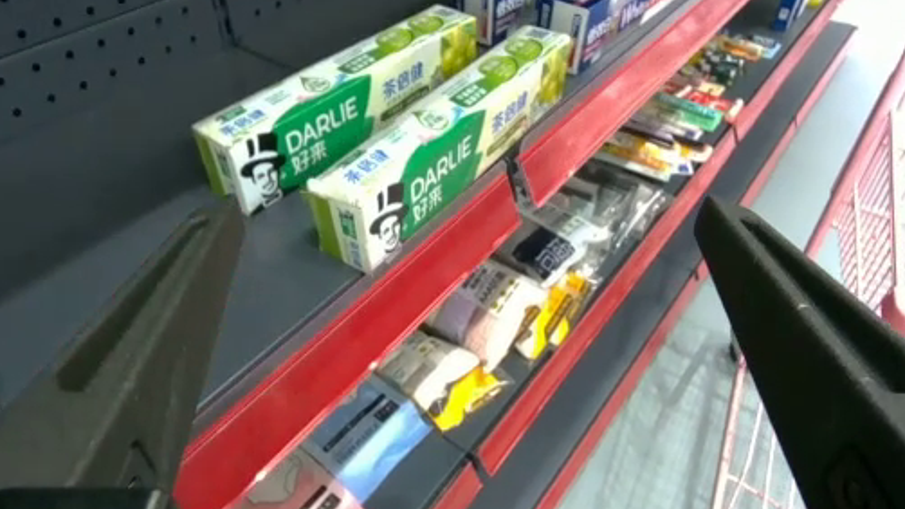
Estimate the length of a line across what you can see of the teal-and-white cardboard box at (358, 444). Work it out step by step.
Real size ≈ 11.3 cm
Endpoints: (332, 473), (404, 397)
Size in pixels = √((404 − 332)² + (473 − 397)²) = 105 px
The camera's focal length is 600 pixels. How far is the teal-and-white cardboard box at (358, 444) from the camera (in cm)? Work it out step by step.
Depth = focal length × real size / size in pixels = 600 × 11.3 / 105 = 64.6 cm
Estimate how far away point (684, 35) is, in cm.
55.0
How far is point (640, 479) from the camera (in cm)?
116.0
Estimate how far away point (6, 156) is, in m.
0.427
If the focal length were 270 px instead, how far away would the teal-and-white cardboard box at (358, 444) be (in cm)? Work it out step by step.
Depth = focal length × real size / size in pixels = 270 × 11.3 / 105 = 29.1 cm
